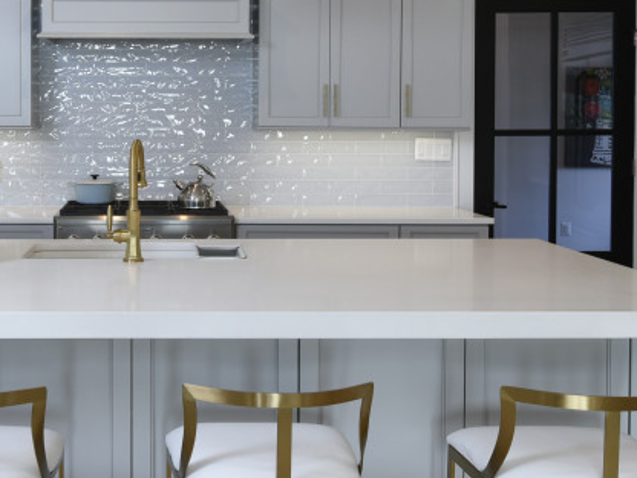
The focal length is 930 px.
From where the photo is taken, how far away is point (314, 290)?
2328mm

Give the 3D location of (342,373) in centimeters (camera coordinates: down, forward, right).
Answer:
(35, 254, 5)

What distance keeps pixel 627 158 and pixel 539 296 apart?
3.42 meters

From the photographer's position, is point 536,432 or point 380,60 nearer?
point 536,432

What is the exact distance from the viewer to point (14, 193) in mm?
4936

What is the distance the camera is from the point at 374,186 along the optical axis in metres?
5.33

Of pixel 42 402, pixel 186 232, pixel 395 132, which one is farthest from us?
pixel 395 132

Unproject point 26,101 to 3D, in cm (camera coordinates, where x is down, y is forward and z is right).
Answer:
(-69, 456, -148)

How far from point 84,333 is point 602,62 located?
421 cm

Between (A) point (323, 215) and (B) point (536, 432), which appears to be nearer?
(B) point (536, 432)

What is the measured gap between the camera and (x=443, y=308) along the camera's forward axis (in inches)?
85.7

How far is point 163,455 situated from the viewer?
247cm

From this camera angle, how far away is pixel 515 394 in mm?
2019

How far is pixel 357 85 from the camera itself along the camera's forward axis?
489 cm

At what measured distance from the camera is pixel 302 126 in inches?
193

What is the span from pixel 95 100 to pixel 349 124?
54.7 inches

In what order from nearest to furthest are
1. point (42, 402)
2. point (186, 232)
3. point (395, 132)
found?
point (42, 402) < point (186, 232) < point (395, 132)

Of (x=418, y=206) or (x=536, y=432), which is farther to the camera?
(x=418, y=206)

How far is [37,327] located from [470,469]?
1.02 metres

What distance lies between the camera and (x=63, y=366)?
94.3 inches

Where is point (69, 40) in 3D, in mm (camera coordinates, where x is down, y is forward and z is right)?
(-1071, 4842, -1340)

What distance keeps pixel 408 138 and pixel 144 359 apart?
316 centimetres

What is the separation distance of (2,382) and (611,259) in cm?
411
